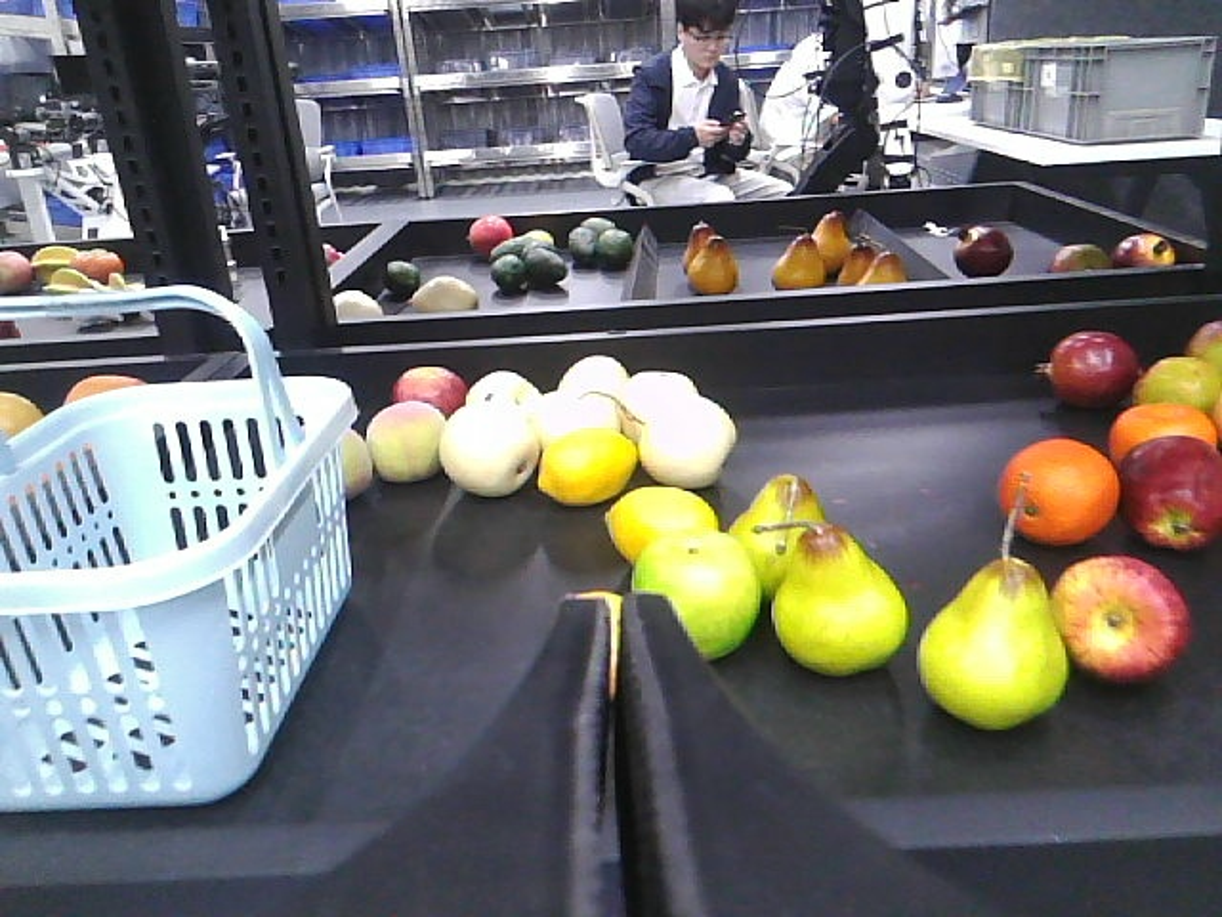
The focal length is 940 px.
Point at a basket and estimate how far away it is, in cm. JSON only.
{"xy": [176, 564], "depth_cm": 41.9}
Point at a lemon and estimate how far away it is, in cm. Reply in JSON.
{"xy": [587, 467], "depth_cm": 76.9}
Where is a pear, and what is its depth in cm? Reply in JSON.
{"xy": [837, 606], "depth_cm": 53.4}
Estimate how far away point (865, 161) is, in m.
2.65
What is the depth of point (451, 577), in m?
0.70
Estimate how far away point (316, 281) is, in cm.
106.5
